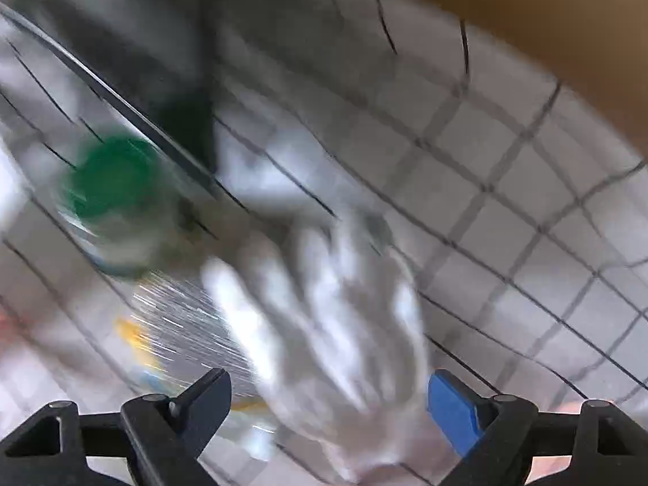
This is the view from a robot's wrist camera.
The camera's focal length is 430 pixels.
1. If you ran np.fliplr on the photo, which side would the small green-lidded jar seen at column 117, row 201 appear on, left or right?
Right.
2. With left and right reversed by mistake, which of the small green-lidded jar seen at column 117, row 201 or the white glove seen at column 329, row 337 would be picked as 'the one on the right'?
The small green-lidded jar.
